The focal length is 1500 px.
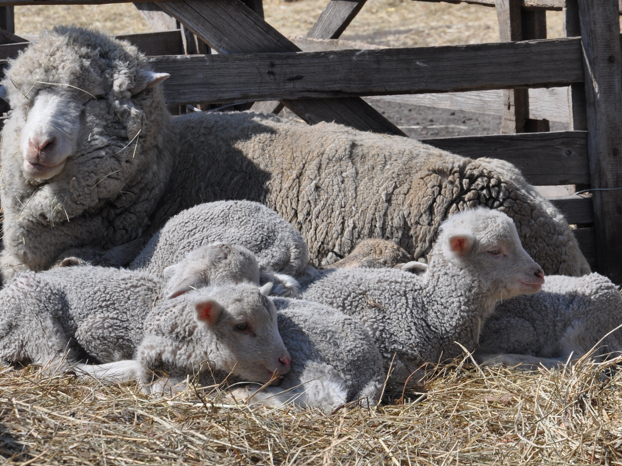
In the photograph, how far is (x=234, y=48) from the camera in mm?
9560

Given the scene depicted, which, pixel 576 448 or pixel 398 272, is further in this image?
pixel 398 272

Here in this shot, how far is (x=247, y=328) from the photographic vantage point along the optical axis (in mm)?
6163

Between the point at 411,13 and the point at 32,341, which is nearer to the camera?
the point at 32,341

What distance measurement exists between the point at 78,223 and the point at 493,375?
268 cm

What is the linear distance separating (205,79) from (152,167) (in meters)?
1.09

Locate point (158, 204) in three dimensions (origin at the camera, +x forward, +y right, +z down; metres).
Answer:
(8.96, -0.91, -0.17)

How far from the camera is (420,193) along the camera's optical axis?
8.52m

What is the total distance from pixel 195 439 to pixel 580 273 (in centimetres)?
410

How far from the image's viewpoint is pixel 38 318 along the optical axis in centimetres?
666

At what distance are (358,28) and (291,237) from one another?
1412 inches

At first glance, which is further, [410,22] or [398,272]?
[410,22]

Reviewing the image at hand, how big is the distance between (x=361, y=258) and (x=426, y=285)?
88 centimetres

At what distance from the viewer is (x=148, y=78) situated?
8445 mm

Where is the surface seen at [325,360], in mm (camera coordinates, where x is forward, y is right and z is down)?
(6372, 61, 545)

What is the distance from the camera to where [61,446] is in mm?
5105

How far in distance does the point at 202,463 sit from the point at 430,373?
7.67 ft

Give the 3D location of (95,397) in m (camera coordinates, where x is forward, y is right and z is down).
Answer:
(6.17, -0.89, 0.68)

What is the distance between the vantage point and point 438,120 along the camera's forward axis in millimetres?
23329

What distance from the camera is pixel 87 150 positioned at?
813 cm

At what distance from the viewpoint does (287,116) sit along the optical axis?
1047 cm

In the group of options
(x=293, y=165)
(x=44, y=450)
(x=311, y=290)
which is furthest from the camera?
(x=293, y=165)

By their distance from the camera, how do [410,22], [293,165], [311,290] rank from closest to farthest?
[311,290] < [293,165] < [410,22]
